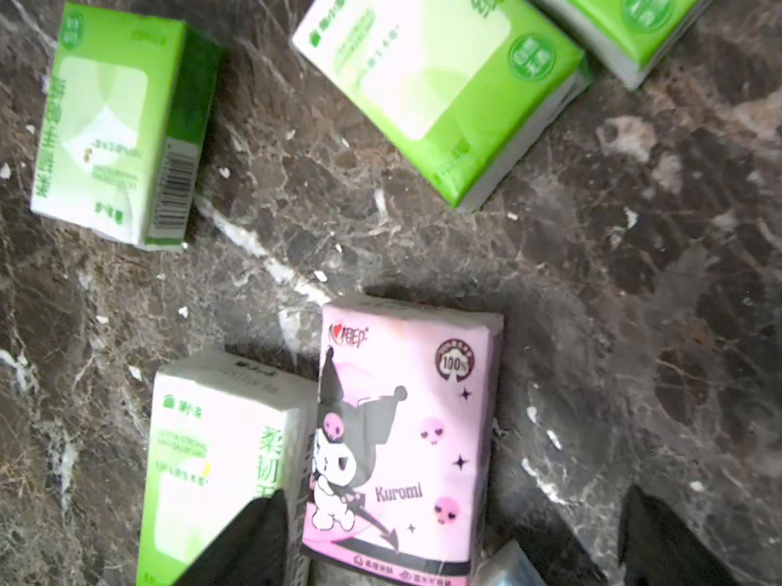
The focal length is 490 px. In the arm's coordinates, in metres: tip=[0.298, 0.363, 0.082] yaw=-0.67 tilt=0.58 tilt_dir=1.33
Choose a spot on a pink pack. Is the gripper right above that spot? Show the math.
Pink pack: at (398, 446)
Going straight down, the gripper lands at: (498, 429)
Error right in the picture ≈ -0.027 m
Error up in the picture ≈ -0.003 m
Picture right, in the arm's axes = (cos(yaw), sin(yaw)) = (cos(-0.67), sin(-0.67)) = (0.784, -0.621)
Picture up, in the arm's axes = (-sin(yaw), cos(yaw)) = (0.621, 0.784)
Move = error right * picture right + error up * picture up = -0.027 * (0.784, -0.621) + (-0.003) * (0.621, 0.784) = (-0.023, 0.014) m
Target = tip + move = (0.298, 0.363) + (-0.023, 0.014) = (0.275, 0.377) m
Length of the move = sqrt((-0.023)^2 + 0.014^2) = 0.027 m
Lined up (within 0.02 m)? 0.027 >= 0.02, so no
